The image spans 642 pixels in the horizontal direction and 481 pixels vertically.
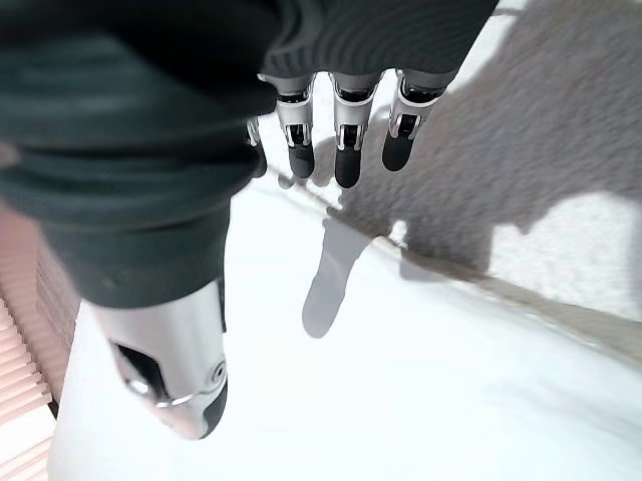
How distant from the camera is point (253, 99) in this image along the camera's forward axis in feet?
0.218

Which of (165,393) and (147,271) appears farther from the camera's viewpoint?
(165,393)

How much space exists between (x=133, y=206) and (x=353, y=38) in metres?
0.060

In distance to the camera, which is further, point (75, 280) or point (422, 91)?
point (422, 91)

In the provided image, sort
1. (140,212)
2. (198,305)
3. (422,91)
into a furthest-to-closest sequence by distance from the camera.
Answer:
(422,91)
(198,305)
(140,212)

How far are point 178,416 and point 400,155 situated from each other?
0.161 m

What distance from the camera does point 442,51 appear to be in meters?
0.082

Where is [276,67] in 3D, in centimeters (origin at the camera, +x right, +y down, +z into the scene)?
(-0.7, -4.6, 7.8)

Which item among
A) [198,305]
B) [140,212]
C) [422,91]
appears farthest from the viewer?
[422,91]

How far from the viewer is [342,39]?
7.2cm

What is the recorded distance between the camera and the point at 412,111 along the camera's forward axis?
5.45 inches

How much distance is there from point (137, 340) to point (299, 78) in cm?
14.1

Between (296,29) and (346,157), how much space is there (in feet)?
0.379

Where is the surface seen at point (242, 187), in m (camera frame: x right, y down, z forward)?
(-0.015, -0.016, 0.074)

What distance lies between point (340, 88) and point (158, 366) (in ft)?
0.425

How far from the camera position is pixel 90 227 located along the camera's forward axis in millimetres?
65

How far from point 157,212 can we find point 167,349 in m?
0.045

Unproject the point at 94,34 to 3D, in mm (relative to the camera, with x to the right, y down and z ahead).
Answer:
(-32, -33, 48)

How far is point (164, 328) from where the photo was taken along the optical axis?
0.086m

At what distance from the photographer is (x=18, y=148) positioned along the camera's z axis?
58mm

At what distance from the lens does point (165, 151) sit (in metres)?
0.061

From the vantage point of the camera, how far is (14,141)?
0.184ft
